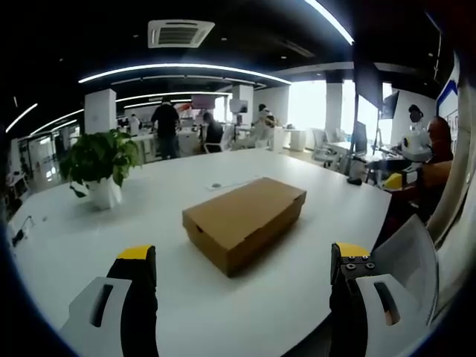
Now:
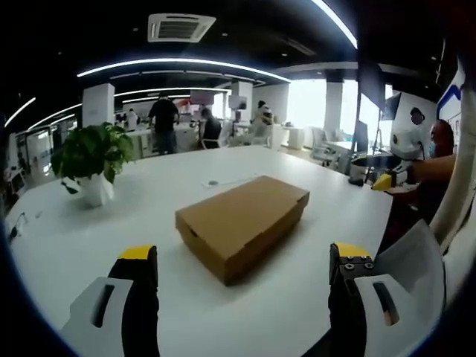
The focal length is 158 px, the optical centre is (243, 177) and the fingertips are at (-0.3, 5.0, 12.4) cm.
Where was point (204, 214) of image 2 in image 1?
[209, 212]
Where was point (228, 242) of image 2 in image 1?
[230, 236]
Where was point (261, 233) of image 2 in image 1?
[259, 228]
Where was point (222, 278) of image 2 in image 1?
[224, 270]
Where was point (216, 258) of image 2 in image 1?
[219, 251]
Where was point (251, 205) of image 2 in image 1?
[251, 204]
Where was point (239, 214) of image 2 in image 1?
[240, 212]
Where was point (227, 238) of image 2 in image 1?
[229, 232]
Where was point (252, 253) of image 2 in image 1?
[251, 248]
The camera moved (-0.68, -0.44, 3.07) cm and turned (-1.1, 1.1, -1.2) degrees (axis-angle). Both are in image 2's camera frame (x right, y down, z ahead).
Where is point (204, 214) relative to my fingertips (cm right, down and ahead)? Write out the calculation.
Match in image 1: (209, 212)
Lens distortion: small
Without the rotation = (209, 212) rotated by (1.1, -1.1, 1.2) degrees = (205, 208)
Parallax in y = 208 - 214 = -6 px, too small to triangulate
Estimated depth ≈ 28.8 cm
Right of the camera ≈ -7.4 cm
Down from the camera ≈ 7.1 cm
Offset = (right, down, depth) - fingertips = (-7.4, 7.1, 28.8) - (-0.3, 5.0, 12.4) = (-7.1, 2.1, 16.4) cm
Between the fingers? no
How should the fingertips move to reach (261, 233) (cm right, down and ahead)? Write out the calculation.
Match in image 1: (259, 228)
Lens distortion: small
Without the rotation = (259, 228) rotated by (1.1, -1.1, 1.2) degrees = (255, 225)
Parallax in y = 225 - 233 = -8 px, too small to triangulate
Estimated depth ≈ 25.1 cm
Right of the camera ≈ 3.0 cm
Down from the camera ≈ 9.5 cm
Offset = (right, down, depth) - fingertips = (3.0, 9.5, 25.1) - (-0.3, 5.0, 12.4) = (3.3, 4.5, 12.7) cm
Between the fingers? no
